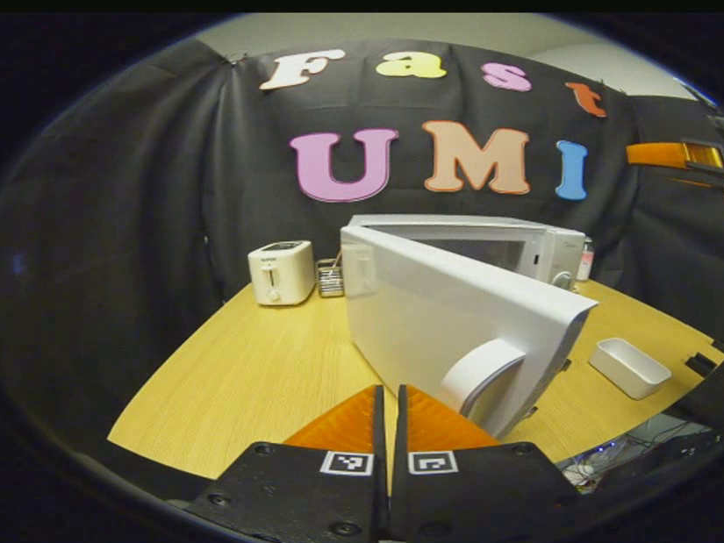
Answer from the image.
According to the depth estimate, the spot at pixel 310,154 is seventy-five centimetres from the camera.
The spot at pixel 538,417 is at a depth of twenty-four centimetres.
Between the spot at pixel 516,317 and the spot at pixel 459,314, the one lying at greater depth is the spot at pixel 459,314.
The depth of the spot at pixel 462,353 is eighteen centimetres.
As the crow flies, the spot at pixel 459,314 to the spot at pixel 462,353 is three centimetres.
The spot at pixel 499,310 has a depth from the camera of fifteen centimetres.
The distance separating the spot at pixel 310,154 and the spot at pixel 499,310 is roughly seventy-seven centimetres.
